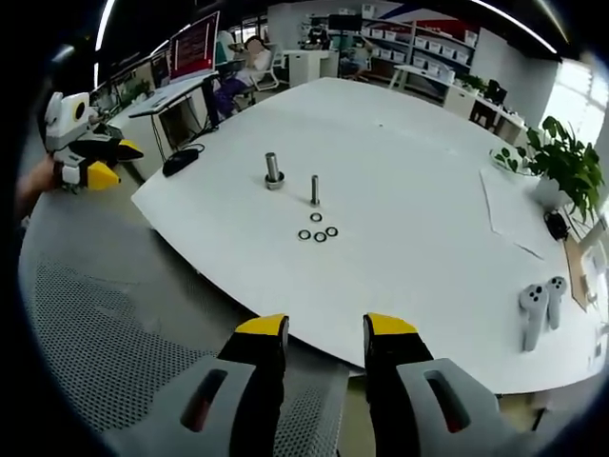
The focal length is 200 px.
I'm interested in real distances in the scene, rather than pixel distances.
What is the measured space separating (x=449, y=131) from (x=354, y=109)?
0.38 metres

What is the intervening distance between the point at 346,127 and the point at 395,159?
0.605ft

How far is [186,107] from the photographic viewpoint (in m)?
1.64

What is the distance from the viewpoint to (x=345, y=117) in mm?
565

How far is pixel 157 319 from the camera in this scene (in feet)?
0.69

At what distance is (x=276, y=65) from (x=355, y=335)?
4.61 m

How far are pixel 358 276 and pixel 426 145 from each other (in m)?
0.46

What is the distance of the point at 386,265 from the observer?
272 millimetres

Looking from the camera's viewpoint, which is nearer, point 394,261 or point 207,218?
point 394,261

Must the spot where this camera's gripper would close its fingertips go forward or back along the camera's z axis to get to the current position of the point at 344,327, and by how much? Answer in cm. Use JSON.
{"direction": "forward", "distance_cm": 9.4}

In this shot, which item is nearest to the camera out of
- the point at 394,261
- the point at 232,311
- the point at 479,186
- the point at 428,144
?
the point at 232,311

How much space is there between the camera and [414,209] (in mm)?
335

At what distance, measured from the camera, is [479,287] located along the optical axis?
0.24 m

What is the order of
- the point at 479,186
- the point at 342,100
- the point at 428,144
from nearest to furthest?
the point at 479,186 → the point at 428,144 → the point at 342,100

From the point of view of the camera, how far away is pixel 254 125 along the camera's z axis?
53.4 cm

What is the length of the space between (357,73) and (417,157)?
4.45 meters

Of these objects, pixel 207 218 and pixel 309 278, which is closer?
pixel 309 278

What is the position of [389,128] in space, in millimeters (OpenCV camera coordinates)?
(218, -305, 535)

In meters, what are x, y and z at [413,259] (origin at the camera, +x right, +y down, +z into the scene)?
(0.143, 0.047, 0.277)

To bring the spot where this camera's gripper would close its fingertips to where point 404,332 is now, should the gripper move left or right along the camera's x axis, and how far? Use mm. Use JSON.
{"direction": "right", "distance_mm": 27}

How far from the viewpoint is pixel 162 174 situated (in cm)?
40.9

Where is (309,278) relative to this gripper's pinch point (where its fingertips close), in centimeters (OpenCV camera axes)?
(-2.3, 1.1, 13.3)

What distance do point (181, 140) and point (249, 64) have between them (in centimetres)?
127.2

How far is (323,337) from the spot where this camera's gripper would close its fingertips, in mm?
115

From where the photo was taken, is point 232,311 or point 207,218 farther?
point 207,218

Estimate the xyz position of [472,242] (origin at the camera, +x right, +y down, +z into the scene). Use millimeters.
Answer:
(287, 27, 294)

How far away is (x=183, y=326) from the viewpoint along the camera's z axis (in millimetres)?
213
